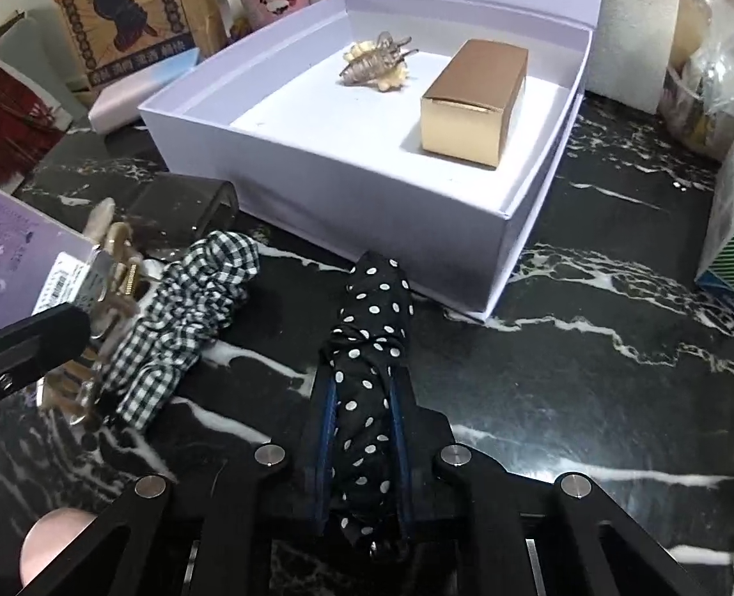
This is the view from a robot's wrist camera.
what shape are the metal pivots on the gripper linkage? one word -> Round
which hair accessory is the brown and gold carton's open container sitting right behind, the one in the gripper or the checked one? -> The one in the gripper.
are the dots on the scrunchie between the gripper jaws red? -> No, they're white.
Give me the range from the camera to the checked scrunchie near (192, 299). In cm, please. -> 15.4 cm
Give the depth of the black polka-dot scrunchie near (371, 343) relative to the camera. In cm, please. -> 11.5 cm
